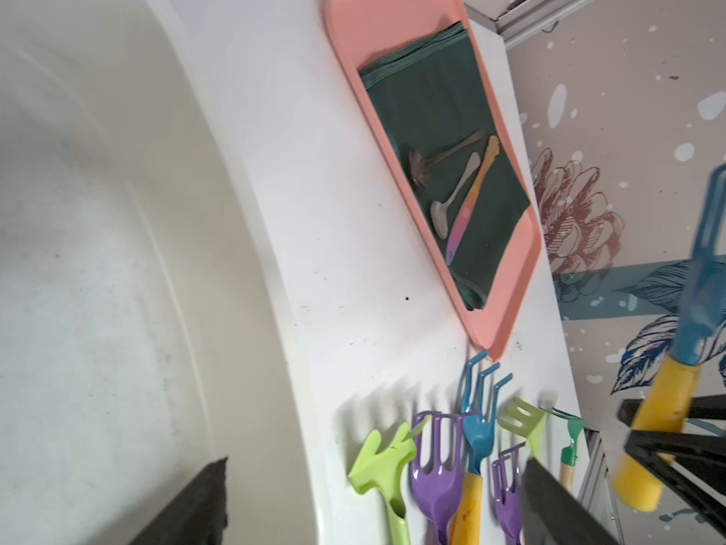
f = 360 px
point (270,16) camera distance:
10.2 inches
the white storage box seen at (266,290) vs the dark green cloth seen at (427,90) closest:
The white storage box
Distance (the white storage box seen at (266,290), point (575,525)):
4.5 inches
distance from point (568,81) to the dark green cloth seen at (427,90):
15.0 inches
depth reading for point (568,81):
23.6 inches
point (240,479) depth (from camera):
6.7 inches
